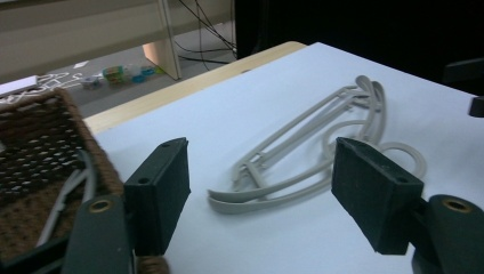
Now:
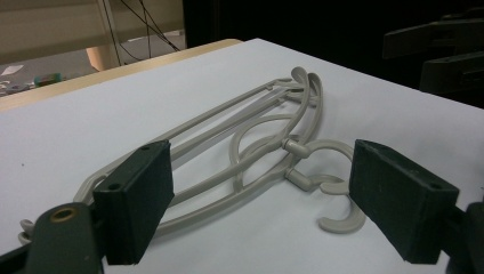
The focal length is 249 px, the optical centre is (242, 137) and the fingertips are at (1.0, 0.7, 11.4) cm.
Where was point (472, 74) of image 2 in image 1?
out of view
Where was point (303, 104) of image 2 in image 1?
[371, 110]
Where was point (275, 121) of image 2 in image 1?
[352, 126]
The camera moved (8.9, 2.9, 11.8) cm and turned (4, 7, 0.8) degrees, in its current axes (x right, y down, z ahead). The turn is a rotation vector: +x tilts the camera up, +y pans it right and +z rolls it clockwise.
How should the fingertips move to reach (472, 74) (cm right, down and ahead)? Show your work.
Same point in image 1: out of view, so can't triangulate
Depth ≈ 16.5 cm
Right of the camera ≈ 15.4 cm
Down from the camera ≈ -4.2 cm
Offset = (right, down, depth) - fingertips = (15.4, -4.2, 16.5) - (1.0, 0.7, 11.4) = (14.4, -4.9, 5.1) cm
Would closing now pinch that exact spot? no
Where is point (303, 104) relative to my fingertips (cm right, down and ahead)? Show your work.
Same point in image 1: (371, 110)
Lens distortion: small
Without the rotation = (371, 110) rotated by (-4, -7, -0.8) degrees = (334, 127)
Shift in x = 334 - 303 = 31 px
Pixels from centre = 334 - 242 = 92 px
Depth = (focal length · move right - pixels from centre · move ahead) / shift = (249 · 8.9 - 92 · 11.8) / 31 = (2216.1 - 1085.6) / 31 = 1130.5 / 31 = 36.5 cm
Right of the camera = (x - centre x) · depth / focal length = (303 - 242) · 36.5 / 249 = 8.9 cm
Down from the camera = (y - centre y) · depth / focal length = (104 - 137) · 36.5 / 249 = -4.8 cm
Offset = (right, down, depth) - fingertips = (8.9, -4.8, 36.5) - (1.0, 0.7, 11.4) = (7.9, -5.5, 25.1) cm
Would closing now pinch that exact spot? no
